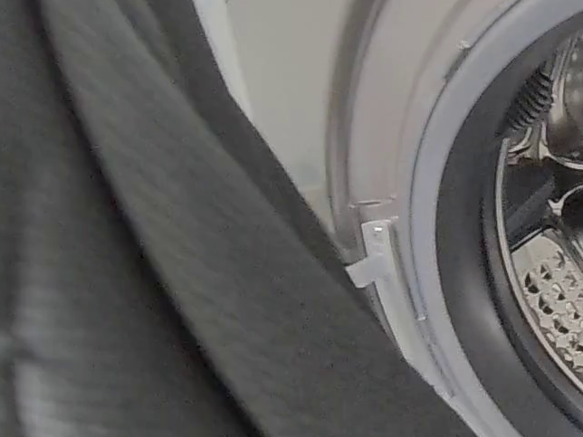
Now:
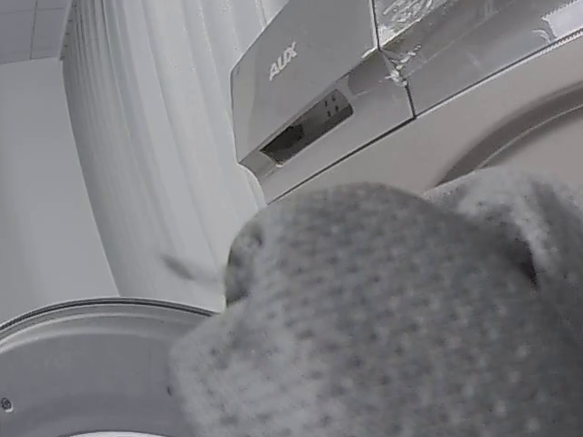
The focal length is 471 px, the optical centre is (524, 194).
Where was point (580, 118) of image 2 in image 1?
out of view
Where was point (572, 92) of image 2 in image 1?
out of view
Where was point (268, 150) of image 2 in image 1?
out of view
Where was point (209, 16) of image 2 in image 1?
out of view
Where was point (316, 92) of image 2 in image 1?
out of view
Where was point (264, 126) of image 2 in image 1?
out of view
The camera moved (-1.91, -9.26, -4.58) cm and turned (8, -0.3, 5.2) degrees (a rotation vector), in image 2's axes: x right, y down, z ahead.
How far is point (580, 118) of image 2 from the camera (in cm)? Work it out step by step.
Match in image 1: out of view, so can't triangulate
Depth ≈ 20.8 cm
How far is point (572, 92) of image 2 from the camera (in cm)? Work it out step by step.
Match in image 1: out of view, so can't triangulate
Depth ≈ 19.9 cm
